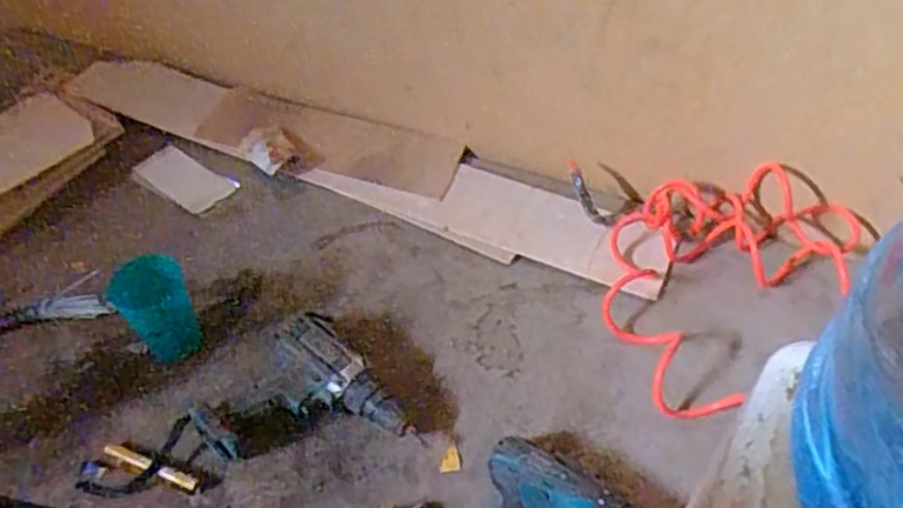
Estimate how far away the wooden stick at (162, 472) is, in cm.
76.2
